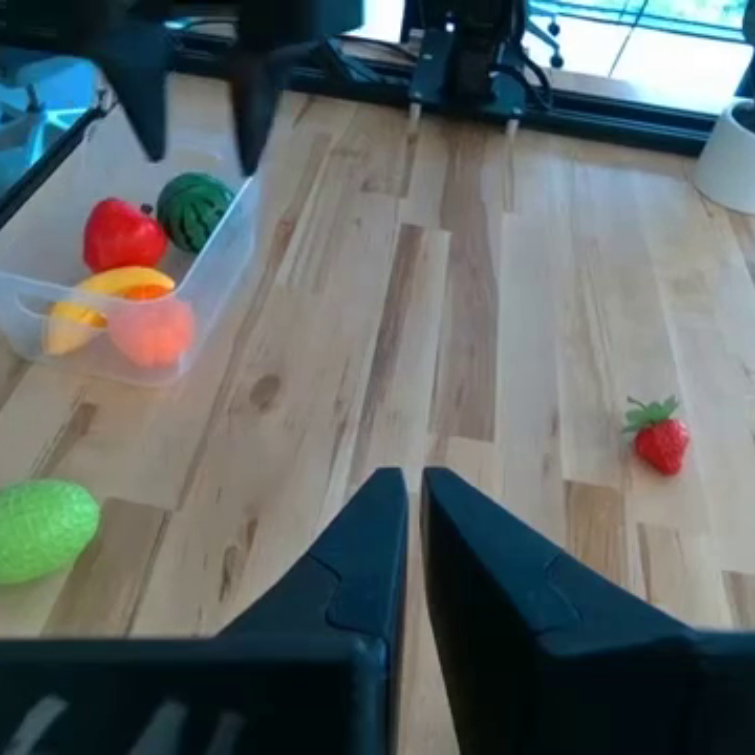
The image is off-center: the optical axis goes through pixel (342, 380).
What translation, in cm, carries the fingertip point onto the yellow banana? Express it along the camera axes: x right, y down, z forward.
(-17.4, -5.1, 29.7)
